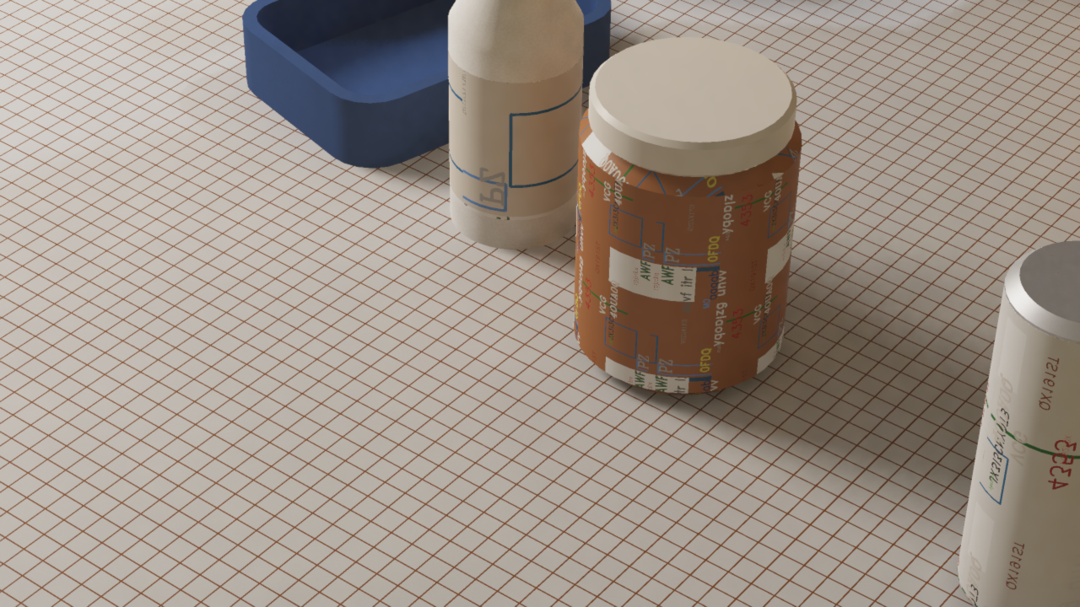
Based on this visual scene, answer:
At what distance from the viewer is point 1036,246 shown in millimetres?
998

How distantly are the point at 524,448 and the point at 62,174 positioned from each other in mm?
268

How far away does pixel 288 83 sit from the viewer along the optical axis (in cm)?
105.1

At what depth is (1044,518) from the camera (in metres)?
0.781

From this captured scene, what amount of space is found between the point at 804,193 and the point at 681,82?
0.166 m

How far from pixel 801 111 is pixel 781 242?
7.96 inches

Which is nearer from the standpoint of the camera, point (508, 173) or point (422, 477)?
point (422, 477)

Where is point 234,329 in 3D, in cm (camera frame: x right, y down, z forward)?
(-12.1, 1.0, 94.5)

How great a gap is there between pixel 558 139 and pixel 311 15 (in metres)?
0.189

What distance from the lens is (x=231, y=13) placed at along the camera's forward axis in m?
1.141

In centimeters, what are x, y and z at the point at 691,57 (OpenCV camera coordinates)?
(5.7, -9.2, 89.1)

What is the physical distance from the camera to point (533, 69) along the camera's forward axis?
36.97 inches

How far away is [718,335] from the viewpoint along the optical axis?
0.894 meters

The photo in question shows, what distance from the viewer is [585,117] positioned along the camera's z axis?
2.923ft

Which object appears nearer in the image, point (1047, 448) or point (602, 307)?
point (1047, 448)

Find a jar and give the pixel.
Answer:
(685, 214)

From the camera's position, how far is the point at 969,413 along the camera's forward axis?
911mm

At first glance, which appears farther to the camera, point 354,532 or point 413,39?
point 413,39
